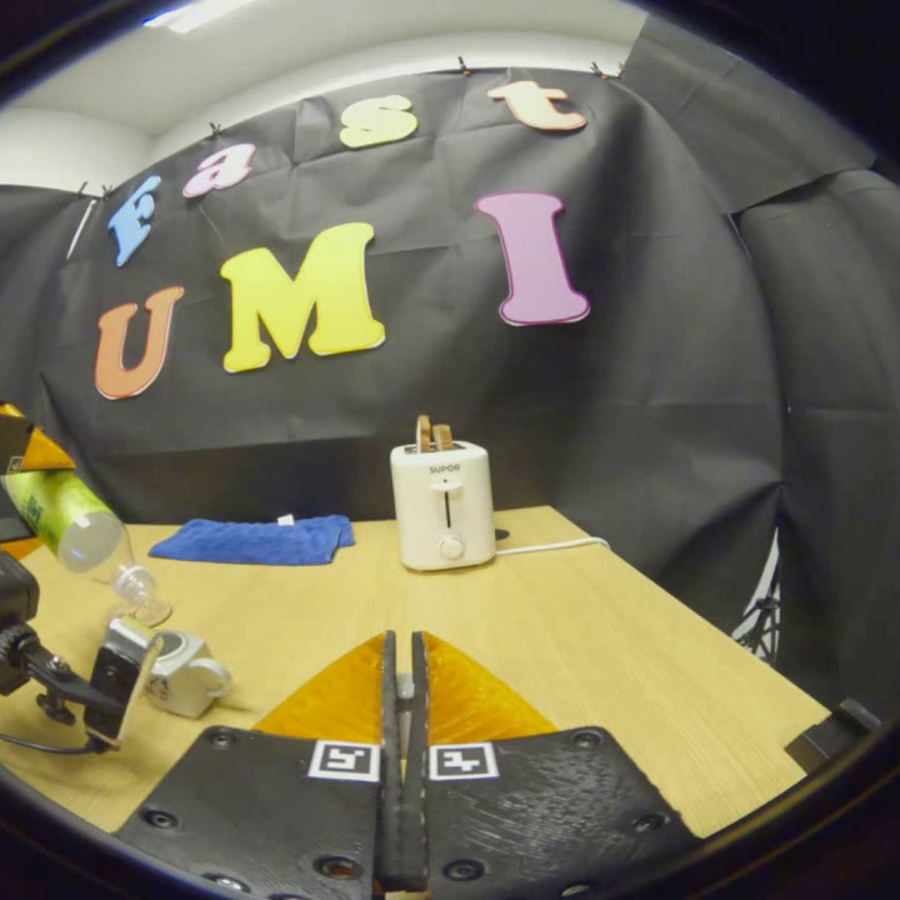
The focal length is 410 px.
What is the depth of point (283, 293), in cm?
75.3
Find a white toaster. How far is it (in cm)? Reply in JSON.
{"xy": [441, 476], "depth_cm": 49.9}
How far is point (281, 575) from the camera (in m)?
0.55
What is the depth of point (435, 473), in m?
0.50
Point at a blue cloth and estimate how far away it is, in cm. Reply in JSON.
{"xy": [209, 541], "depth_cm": 67.9}
